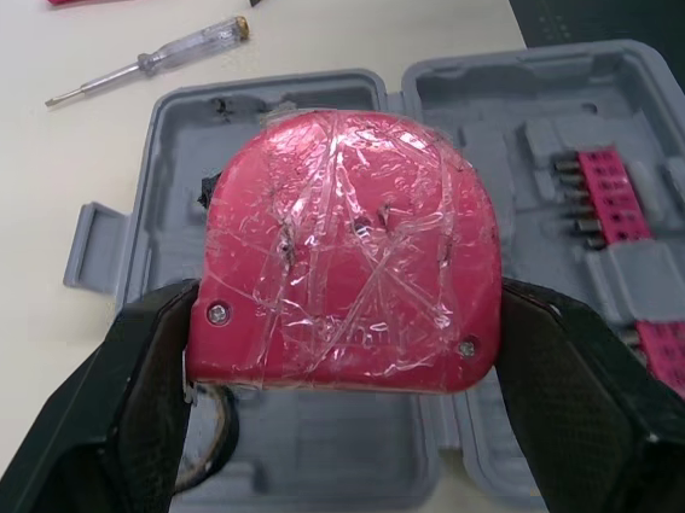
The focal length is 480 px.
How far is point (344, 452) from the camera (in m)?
0.170
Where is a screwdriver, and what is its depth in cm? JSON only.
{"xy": [221, 36], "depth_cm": 29.3}
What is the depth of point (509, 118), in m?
0.227
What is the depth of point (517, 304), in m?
0.086
